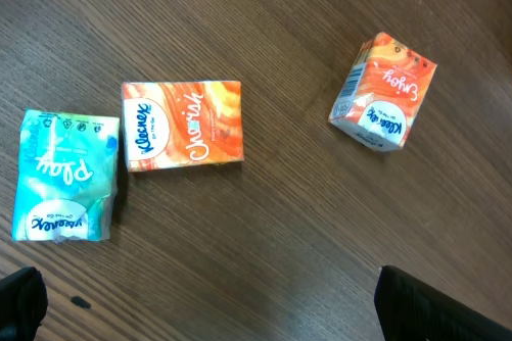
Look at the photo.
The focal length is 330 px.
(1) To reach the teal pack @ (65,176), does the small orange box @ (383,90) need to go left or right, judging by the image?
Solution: Left
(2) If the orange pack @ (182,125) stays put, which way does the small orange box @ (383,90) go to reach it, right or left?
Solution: Left
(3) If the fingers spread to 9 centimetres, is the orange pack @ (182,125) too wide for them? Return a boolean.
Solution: False
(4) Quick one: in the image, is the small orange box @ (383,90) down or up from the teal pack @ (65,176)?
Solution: Up
